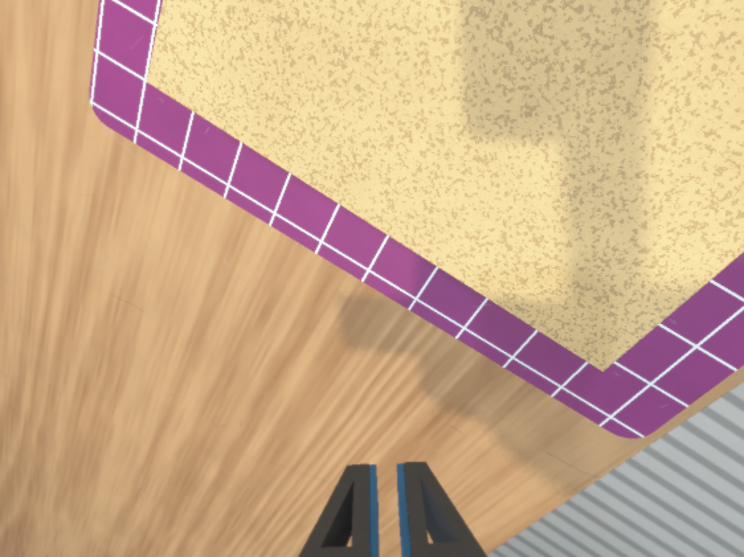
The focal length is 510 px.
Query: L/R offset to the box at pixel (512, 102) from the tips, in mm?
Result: right: 33 mm
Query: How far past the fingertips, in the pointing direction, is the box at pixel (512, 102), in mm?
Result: 49 mm
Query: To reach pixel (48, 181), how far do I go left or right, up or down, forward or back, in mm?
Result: left: 170 mm, up: 28 mm, forward: 181 mm
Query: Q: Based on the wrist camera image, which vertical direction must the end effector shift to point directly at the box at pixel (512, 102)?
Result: up
